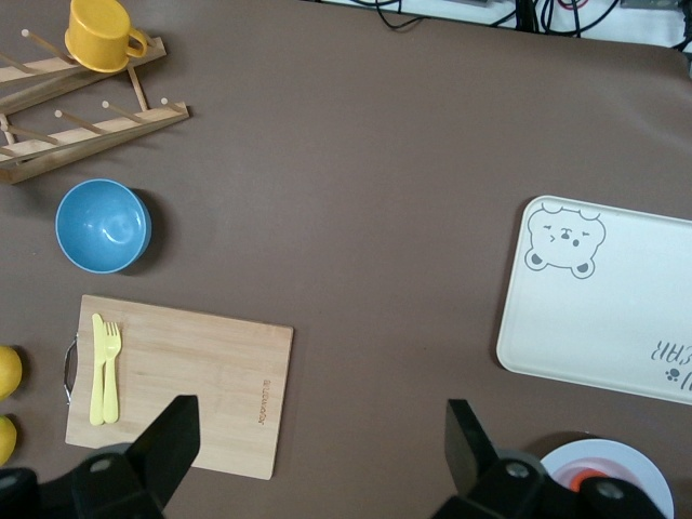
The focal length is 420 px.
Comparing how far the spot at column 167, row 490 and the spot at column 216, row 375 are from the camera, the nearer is the spot at column 167, row 490.
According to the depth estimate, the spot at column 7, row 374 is 24.7 inches from the camera.
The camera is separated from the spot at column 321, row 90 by 24.7 inches.
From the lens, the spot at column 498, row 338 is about 24.6 inches away.
